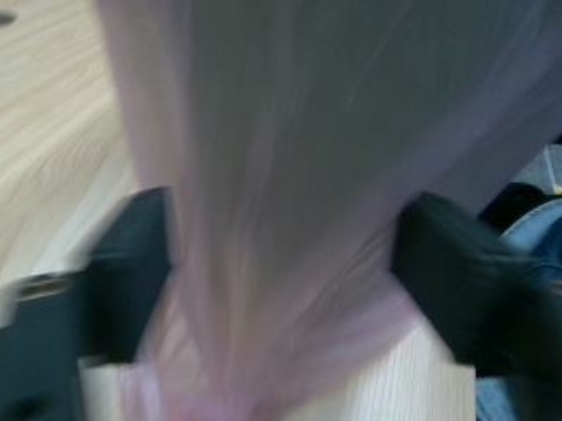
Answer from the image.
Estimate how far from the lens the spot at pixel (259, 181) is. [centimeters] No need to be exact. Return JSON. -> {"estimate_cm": 9}
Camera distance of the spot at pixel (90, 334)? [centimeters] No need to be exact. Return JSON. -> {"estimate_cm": 7}
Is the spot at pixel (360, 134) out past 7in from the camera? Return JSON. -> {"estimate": false}
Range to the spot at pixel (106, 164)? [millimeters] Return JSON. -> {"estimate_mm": 258}
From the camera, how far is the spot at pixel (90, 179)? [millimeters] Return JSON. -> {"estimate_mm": 245}
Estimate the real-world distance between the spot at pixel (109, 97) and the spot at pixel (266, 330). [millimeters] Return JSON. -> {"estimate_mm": 279}
